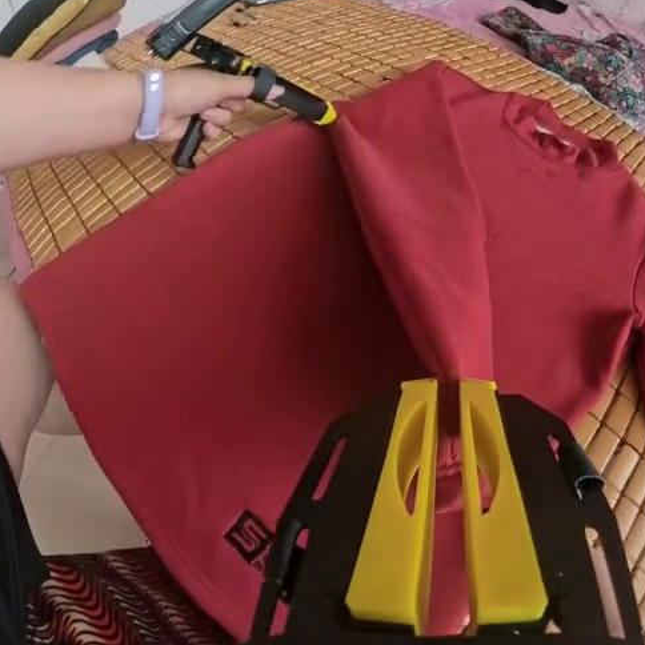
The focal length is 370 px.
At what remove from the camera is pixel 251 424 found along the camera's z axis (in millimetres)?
266

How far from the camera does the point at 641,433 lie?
0.730 feet

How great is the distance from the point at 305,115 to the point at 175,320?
246mm

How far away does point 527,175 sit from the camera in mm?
379

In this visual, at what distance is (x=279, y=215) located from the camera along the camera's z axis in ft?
1.18

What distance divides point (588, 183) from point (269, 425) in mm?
444

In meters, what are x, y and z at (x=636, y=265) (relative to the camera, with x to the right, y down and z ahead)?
(0.323, -0.075, 0.300)

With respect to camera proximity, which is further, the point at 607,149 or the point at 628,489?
the point at 607,149

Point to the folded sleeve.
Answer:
(432,264)

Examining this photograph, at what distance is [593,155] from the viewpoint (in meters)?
0.38

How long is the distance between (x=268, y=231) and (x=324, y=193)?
0.07 meters

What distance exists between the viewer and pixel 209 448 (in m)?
0.26

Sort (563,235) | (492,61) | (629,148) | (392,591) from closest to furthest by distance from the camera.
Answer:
(392,591), (563,235), (629,148), (492,61)

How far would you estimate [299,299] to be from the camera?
31.1 cm

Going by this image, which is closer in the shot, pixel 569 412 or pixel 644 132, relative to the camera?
pixel 569 412

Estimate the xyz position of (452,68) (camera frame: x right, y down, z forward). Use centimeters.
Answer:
(17.7, -42.7, 52.5)

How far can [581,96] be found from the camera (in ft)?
1.65

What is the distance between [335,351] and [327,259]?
0.09 meters
